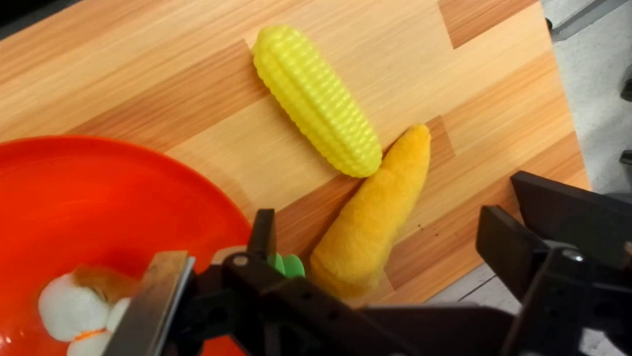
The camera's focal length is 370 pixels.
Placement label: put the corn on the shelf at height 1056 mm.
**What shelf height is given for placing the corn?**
1056 mm

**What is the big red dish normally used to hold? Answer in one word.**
Food

**how far between the point at x=393, y=148 and the plate seen at x=136, y=204
(Unit: mm)**
Around 142 mm

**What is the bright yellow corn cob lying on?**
A wooden surface

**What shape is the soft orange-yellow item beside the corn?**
It is long and tapers toward one end.

**What is the depth value of the plate seen at x=136, y=204? (Unit: mm)**
Around 194 mm

**Is the point at x=531, y=343 nearer to the point the photo was taken from than the point at x=332, y=97?**
Yes

